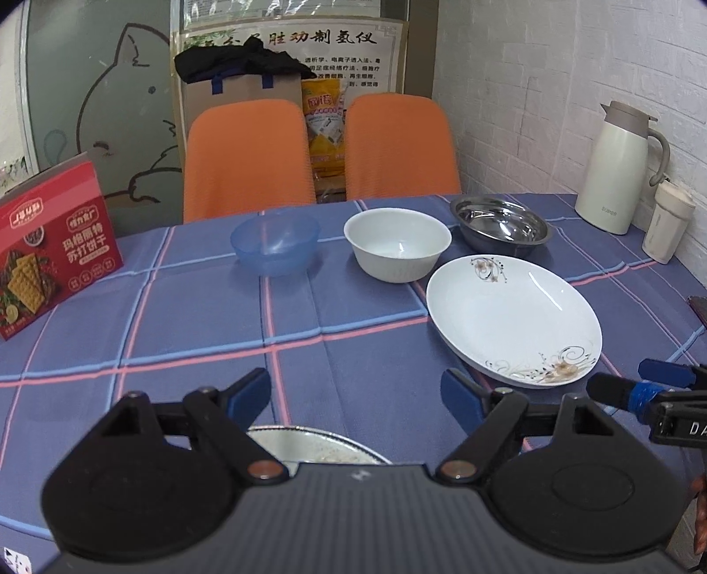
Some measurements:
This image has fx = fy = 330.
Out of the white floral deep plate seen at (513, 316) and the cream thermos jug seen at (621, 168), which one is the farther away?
The cream thermos jug sits farther back.
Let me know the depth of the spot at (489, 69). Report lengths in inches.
It's 33.6 inches away.
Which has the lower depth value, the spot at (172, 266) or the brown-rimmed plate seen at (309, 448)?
That would be the brown-rimmed plate seen at (309, 448).
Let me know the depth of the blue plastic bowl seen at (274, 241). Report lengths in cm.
38.7 centimetres, roughly.
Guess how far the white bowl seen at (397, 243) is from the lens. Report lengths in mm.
Around 393 millimetres.
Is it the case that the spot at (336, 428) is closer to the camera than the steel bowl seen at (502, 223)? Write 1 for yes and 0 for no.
1
